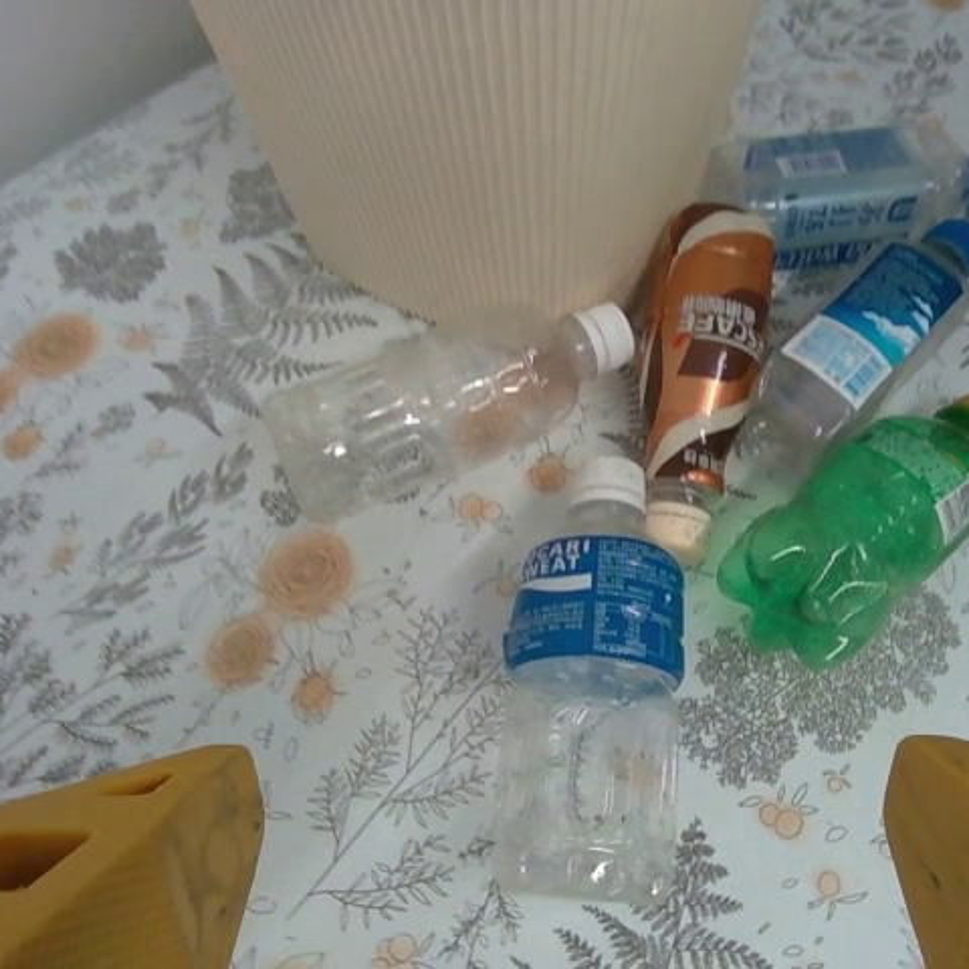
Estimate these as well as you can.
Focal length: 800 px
To put a marker next to the green bottle at 860,535 on the side farthest from the brown bottle at 697,354, should it go on the right or left of the green bottle at 860,535 in the photo?
right
To check whether a tray fits between them, you run a ruler from the green bottle at 860,535 toward the brown bottle at 697,354. Which way in the picture does it point, left or right?
left
